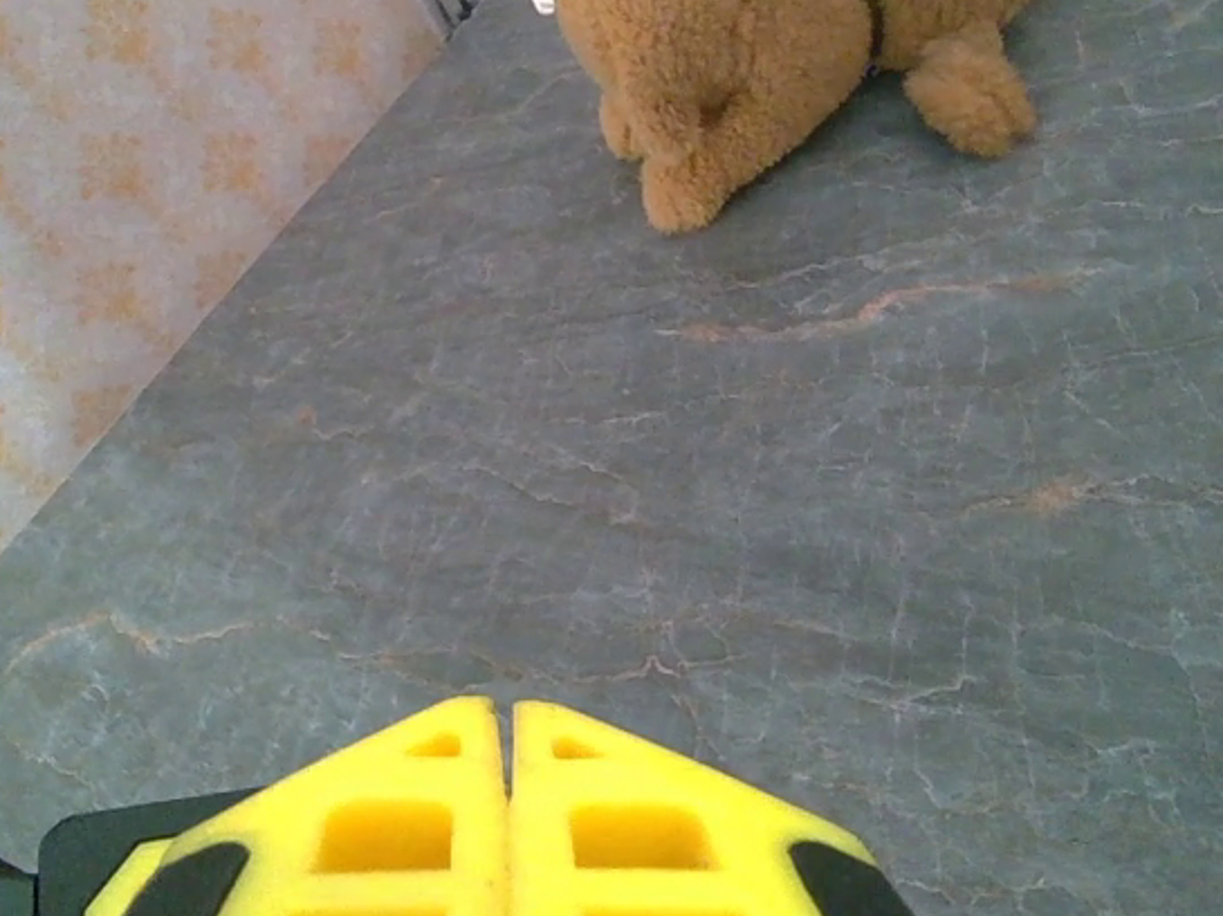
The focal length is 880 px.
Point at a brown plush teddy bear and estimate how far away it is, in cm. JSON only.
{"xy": [725, 14], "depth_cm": 38.3}
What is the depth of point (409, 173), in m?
0.626
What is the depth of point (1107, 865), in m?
0.238
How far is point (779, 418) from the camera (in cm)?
36.9
